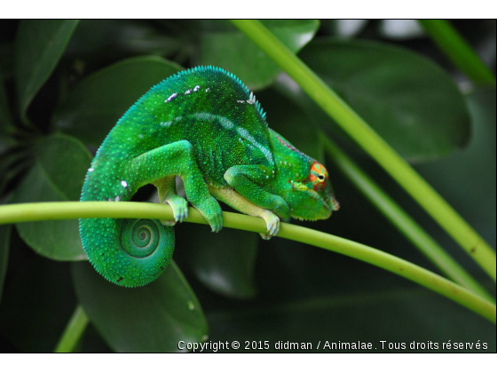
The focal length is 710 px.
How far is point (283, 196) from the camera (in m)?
0.39
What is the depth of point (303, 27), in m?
0.46
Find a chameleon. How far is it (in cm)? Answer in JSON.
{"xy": [207, 167], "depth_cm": 36.3}
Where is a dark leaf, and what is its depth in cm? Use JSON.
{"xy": [393, 96], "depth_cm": 58.0}
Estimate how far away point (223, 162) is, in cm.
37.0
